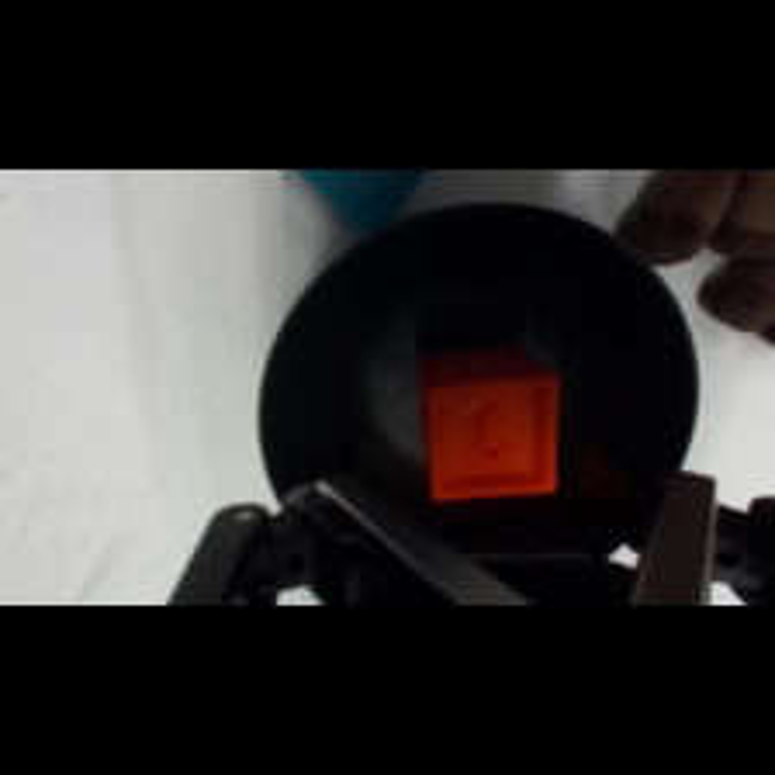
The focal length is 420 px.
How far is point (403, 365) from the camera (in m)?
0.221
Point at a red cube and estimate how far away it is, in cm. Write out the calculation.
Position in the image: (493, 427)
Edges: (423, 423), (558, 423)
Apparent size = 558 − 423 = 135 px
Actual size ≈ 5.8 cm
Depth = focal length × actual size / apparent size = 420 × 5.8 / 135 = 18.0 cm
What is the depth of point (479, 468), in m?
0.186
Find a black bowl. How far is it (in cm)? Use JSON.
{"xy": [330, 347], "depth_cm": 19.6}
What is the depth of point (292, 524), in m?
0.104
